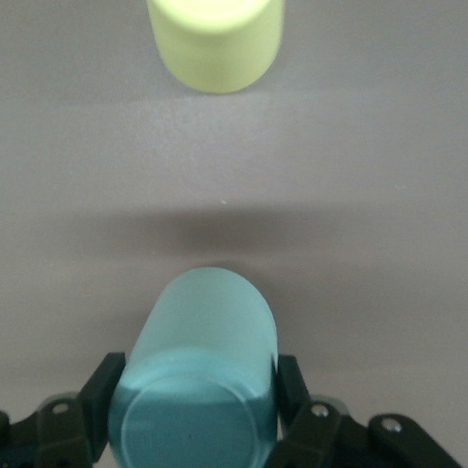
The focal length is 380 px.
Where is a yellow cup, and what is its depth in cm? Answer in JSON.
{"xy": [218, 46], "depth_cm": 16.5}
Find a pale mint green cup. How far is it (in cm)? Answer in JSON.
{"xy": [192, 407], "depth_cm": 12.2}
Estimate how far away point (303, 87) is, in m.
0.230
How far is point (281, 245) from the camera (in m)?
0.247
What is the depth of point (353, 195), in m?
0.241
